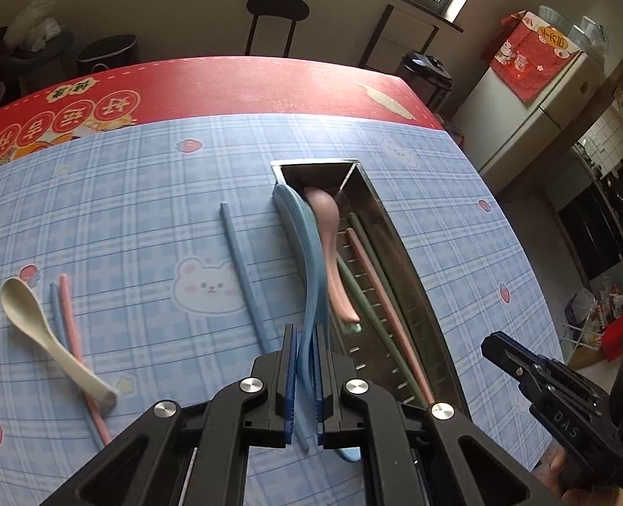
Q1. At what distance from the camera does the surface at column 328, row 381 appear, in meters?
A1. 0.085m

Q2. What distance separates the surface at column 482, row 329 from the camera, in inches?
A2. 11.0in

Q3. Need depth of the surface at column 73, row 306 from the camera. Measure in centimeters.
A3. 16.6cm

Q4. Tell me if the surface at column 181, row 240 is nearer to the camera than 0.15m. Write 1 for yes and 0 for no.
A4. 0

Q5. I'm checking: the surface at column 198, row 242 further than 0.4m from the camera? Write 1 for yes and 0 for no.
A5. 0

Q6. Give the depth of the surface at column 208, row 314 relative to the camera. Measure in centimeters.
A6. 20.4cm

